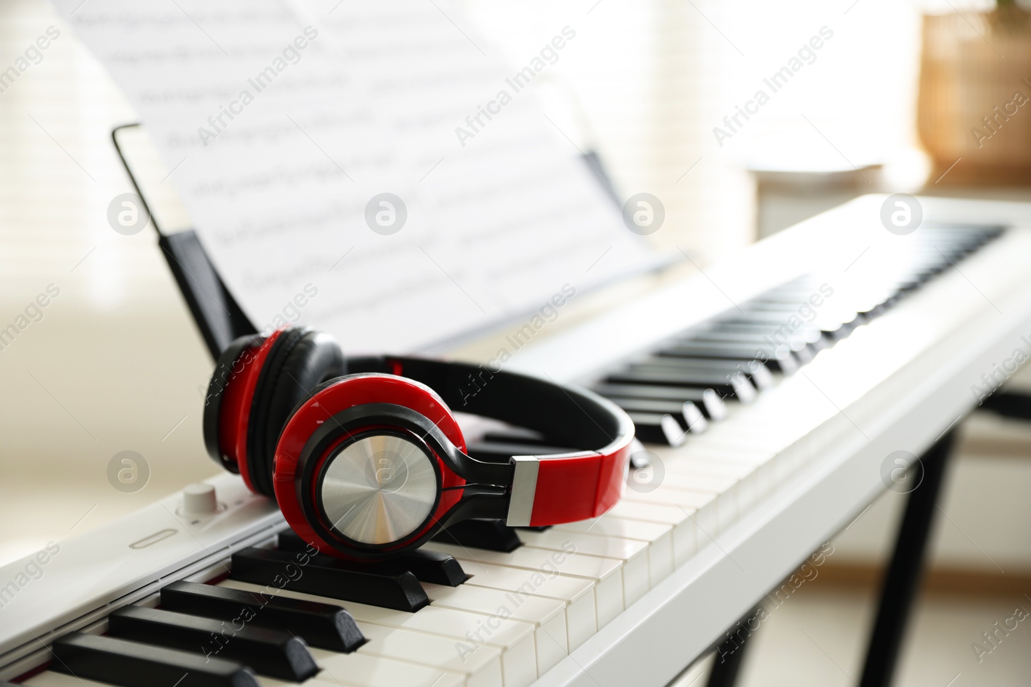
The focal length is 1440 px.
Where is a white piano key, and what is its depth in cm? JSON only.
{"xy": [554, 564], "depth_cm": 56.1}
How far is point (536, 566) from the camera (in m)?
0.561
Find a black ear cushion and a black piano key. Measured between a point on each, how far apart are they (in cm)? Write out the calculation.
Black ear cushion: pixel (287, 393), depth ≈ 55.7 cm
Black piano key: pixel (268, 613), depth ≈ 51.1 cm
Offset across the image ≈ 7.6 cm
Depth offset = 55.7 - 51.1 = 4.6 cm
Total distance = sqrt(offset across the image^2 + depth offset^2) = sqrt(7.6^2 + 4.6^2) = 8.9 cm
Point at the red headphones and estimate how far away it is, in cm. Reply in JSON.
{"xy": [402, 442], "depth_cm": 52.2}
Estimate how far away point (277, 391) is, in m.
0.559
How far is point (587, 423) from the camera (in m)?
0.637
